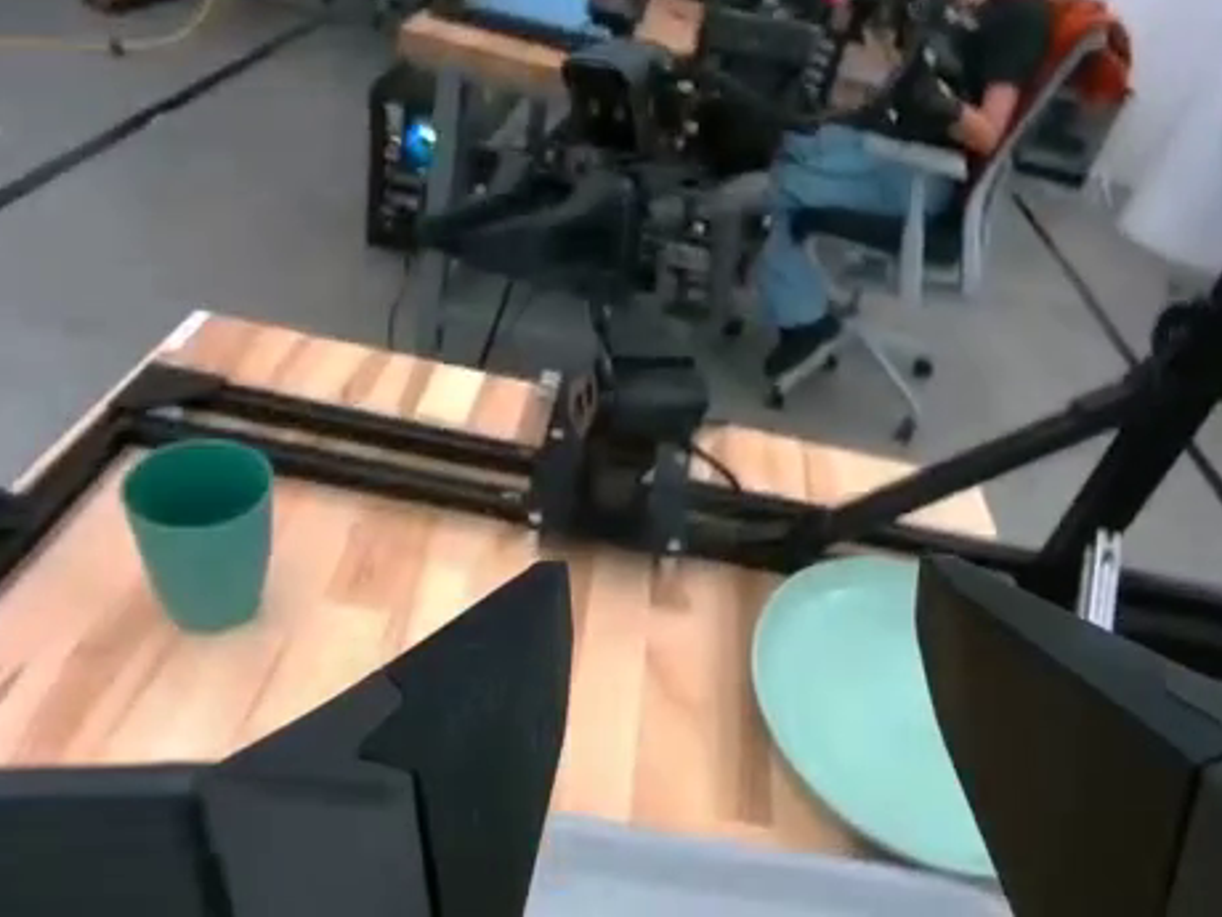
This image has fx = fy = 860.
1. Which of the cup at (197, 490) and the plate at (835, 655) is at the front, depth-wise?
cup
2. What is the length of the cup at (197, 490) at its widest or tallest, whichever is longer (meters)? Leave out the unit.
0.118
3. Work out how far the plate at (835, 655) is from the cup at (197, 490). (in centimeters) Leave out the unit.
44.6
